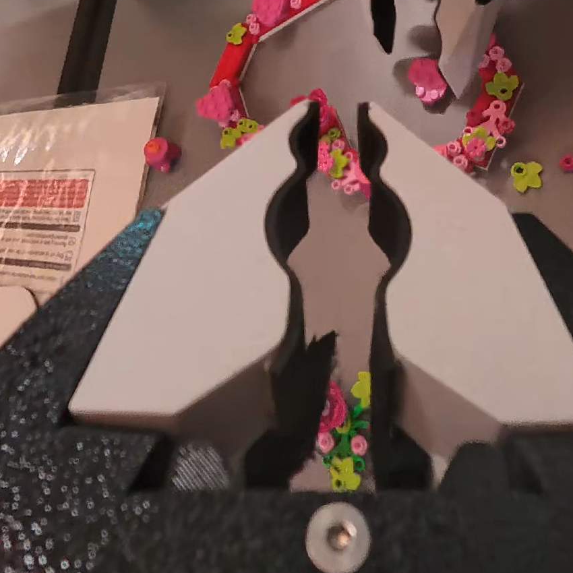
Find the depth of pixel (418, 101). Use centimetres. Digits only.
27.4
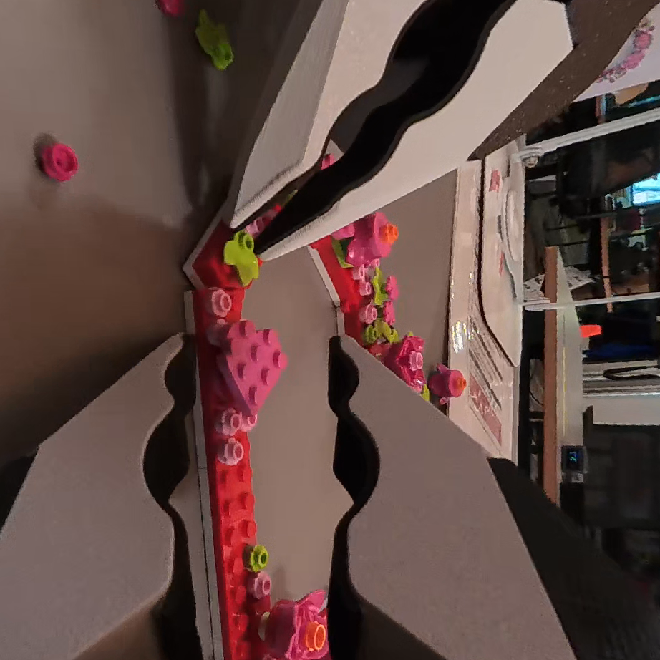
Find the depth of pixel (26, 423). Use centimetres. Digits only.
10.8
